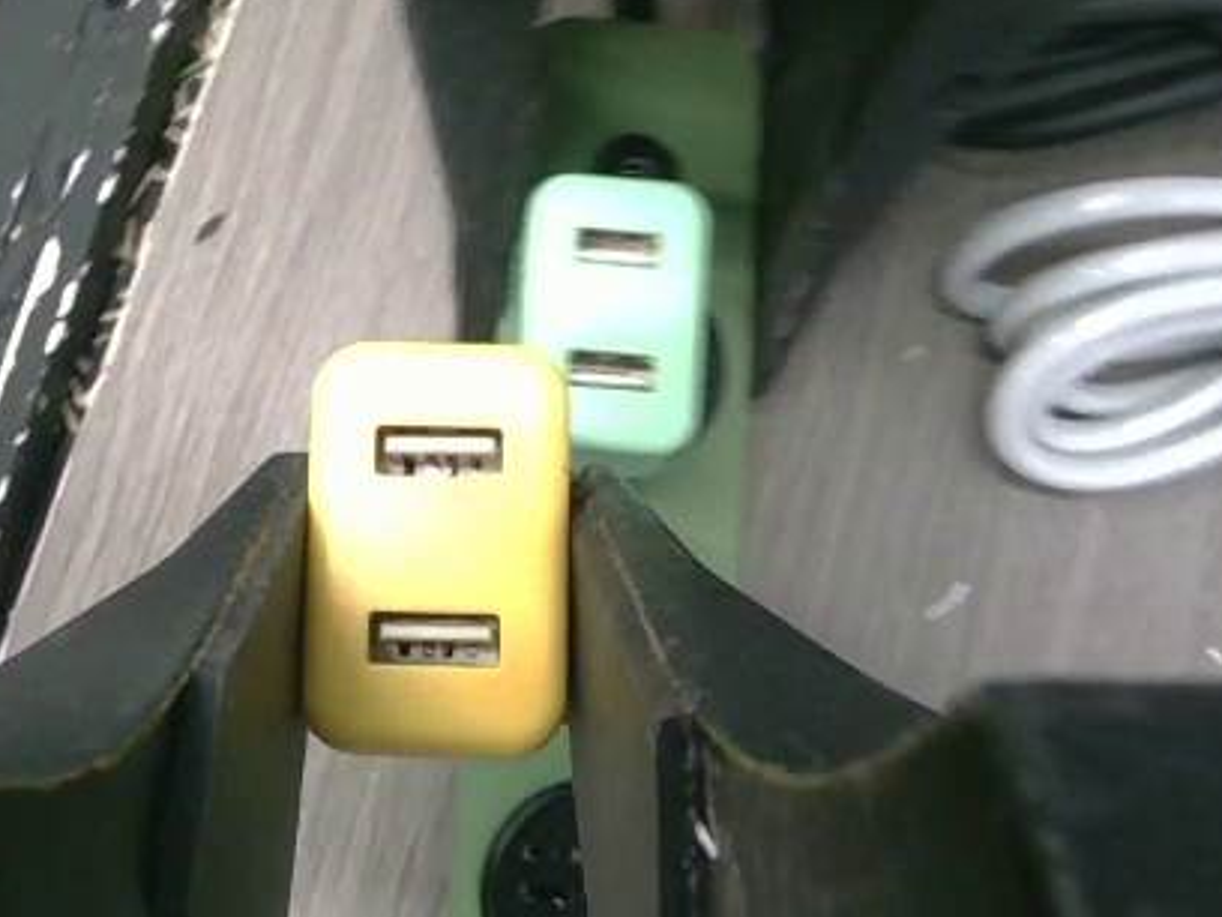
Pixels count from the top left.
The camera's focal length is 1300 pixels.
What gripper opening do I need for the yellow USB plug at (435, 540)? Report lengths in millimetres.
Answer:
I'd say 25 mm.
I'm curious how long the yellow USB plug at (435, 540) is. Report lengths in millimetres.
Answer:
close to 39 mm
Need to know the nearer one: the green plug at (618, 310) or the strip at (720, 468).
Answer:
Should be the green plug.
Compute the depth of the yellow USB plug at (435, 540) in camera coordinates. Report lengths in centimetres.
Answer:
It's about 12.4 cm away.
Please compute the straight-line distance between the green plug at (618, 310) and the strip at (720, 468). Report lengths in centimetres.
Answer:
It comes to 6.0 cm.
